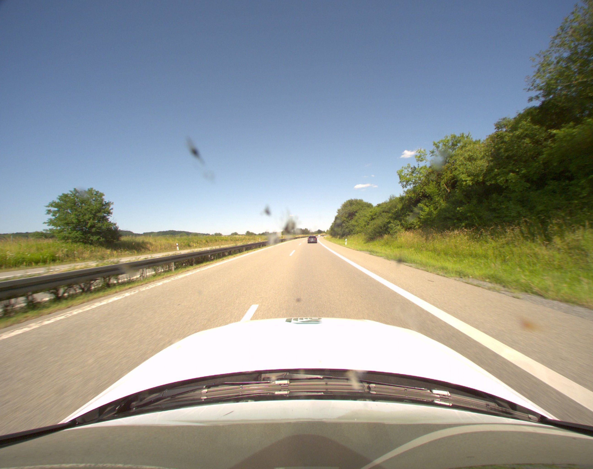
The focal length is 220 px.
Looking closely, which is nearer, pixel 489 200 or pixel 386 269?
pixel 386 269

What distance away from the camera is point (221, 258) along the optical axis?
14.5m

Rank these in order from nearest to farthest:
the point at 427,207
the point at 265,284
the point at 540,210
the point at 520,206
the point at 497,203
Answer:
the point at 265,284 < the point at 540,210 < the point at 520,206 < the point at 497,203 < the point at 427,207

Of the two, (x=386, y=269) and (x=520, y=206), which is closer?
(x=386, y=269)

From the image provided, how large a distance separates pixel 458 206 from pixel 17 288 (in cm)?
2022

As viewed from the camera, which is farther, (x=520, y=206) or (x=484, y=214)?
(x=484, y=214)

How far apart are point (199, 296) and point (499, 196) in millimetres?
16074

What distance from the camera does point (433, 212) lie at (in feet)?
64.9

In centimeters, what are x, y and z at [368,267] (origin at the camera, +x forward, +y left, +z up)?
(1003, -309, -154)

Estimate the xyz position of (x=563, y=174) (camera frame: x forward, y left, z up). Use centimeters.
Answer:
(1155, -1366, 300)

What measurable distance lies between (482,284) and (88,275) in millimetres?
10753

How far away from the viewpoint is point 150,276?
9198 mm

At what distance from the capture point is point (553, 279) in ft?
21.6

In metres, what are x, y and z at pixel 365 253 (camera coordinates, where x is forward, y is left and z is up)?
(17.86, -5.24, -1.60)

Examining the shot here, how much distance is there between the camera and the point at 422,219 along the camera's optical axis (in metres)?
19.5

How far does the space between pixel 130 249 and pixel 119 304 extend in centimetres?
3068

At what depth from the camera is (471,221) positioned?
45.2 feet

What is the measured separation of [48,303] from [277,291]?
5.40 meters

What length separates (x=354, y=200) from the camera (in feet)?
220

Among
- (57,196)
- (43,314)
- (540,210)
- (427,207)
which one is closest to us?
(43,314)

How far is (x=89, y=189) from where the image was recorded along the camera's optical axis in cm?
2646

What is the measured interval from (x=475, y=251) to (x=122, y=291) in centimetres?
1525

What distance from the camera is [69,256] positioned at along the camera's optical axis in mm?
21291
